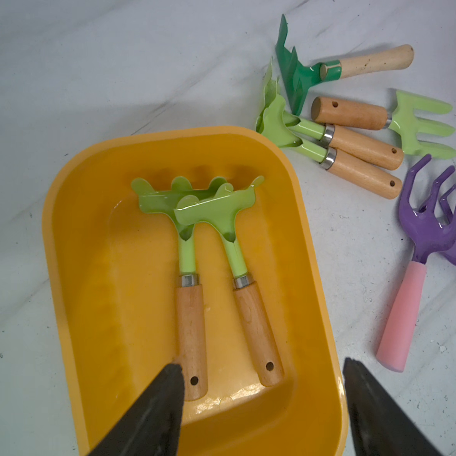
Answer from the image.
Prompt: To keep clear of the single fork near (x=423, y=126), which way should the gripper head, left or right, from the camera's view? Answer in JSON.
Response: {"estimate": "left"}

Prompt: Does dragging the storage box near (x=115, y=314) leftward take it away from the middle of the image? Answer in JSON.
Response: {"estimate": "yes"}

